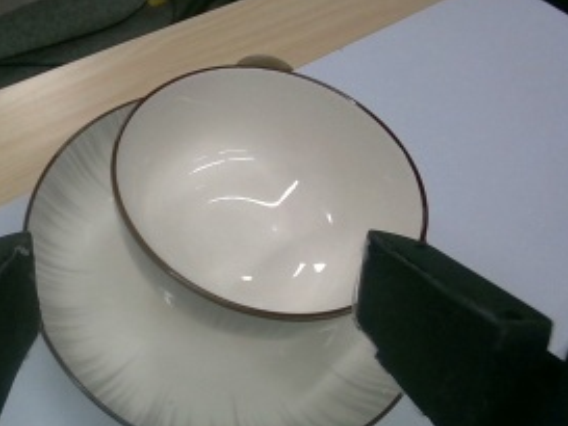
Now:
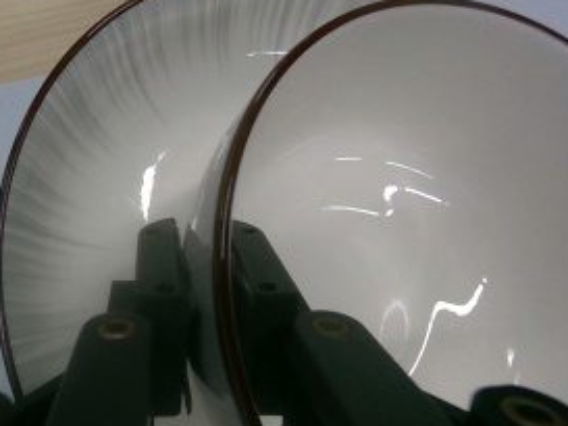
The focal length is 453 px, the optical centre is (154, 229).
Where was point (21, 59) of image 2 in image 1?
[24, 184]
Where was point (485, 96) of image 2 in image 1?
[273, 126]
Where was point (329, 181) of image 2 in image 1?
[213, 198]
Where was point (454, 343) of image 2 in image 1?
[318, 272]
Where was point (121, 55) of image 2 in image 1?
[75, 161]
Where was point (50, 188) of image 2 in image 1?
[48, 239]
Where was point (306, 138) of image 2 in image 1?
[190, 177]
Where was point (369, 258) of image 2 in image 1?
[252, 237]
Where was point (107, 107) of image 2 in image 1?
[73, 191]
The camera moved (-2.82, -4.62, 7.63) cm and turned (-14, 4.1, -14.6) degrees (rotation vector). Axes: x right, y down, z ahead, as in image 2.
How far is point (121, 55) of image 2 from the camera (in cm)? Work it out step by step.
Same point in image 1: (75, 161)
Lens distortion: small
Without the rotation = (75, 161) rotated by (14, -4.1, 14.6) degrees = (70, 16)
Parallax in x = 70 - 121 = -51 px
Pixels from centre = 70 - 154 = -84 px
Depth = (focal length * move right - pixels from centre * move ahead) / parallax = (453 * (-2.82) - (-84) * 7.63) / (-51) = (-1277.46 - (-640.92)) / (-51) = -636.54 / (-51) = 12.5 cm
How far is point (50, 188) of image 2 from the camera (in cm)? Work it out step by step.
Same point in image 1: (48, 239)
Lens distortion: small
Without the rotation = (48, 239) rotated by (14, -4.1, 14.6) degrees = (25, 94)
Parallax in y = 94 - 188 = -94 px
Pixels from centre = 94 - 229 = -135 px
Depth = (focal length * move down - pixels from centre * move ahead) / parallax = (453 * (-4.62) - (-135) * 7.63) / (-94) = (-2092.86 - (-1030.05)) / (-94) = -1062.81 / (-94) = 11.3 cm
